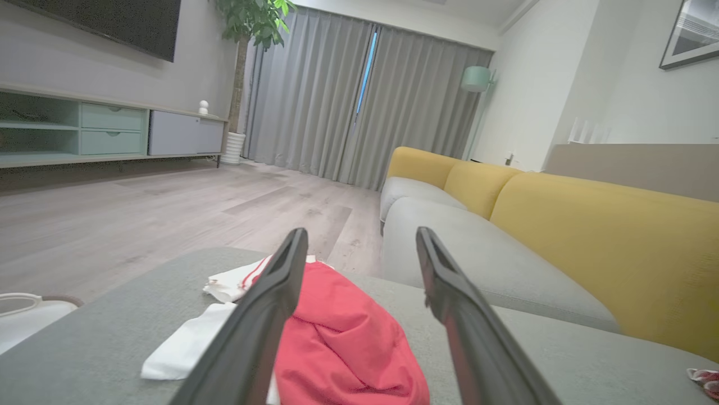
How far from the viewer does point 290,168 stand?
381.2 cm

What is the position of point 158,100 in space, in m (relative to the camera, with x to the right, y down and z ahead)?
(-1.687, -0.961, 2.241)

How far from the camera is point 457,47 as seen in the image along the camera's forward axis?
11.080 ft

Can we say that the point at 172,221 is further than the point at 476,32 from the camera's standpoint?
No

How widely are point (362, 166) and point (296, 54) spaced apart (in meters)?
1.66

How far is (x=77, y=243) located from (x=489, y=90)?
3717mm

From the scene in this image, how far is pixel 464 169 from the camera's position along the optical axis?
238.3cm

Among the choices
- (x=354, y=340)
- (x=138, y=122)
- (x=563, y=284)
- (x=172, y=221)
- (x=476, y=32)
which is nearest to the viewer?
(x=354, y=340)

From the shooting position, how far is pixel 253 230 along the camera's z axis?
1495 mm

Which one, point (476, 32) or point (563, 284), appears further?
point (476, 32)

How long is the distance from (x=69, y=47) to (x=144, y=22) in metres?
0.54

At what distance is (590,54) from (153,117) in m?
2.85

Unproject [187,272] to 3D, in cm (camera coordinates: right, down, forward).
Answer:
(-24.5, 8.1, 38.7)

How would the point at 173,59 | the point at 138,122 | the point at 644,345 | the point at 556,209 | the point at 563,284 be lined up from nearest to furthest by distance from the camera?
the point at 644,345
the point at 563,284
the point at 556,209
the point at 138,122
the point at 173,59

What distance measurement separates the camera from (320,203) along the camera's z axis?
2381 mm

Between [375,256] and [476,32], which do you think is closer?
[375,256]

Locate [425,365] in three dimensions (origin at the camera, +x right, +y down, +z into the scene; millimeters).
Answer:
(71, 163, 296)

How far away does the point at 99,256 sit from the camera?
0.96m

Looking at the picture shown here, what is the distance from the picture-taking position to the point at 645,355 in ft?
1.44

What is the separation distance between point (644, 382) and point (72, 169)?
2740 millimetres

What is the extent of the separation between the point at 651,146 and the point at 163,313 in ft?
5.49

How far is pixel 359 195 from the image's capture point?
125.61 inches

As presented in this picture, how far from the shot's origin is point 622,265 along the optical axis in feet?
2.49
